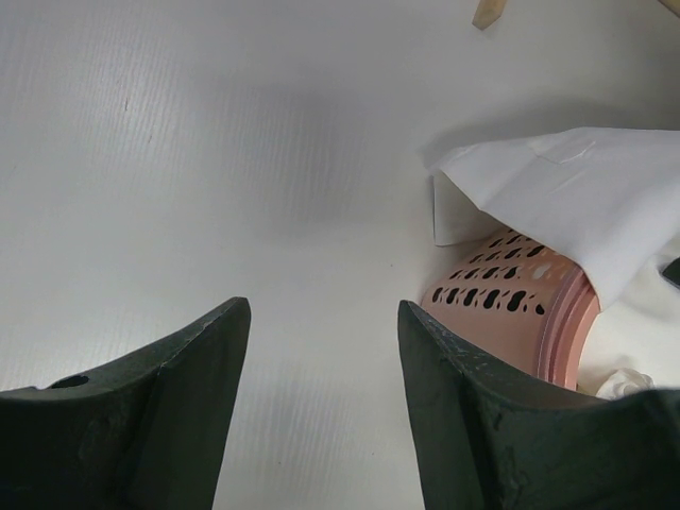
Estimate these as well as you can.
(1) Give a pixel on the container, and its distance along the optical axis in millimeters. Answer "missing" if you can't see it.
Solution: (510, 308), 219 mm
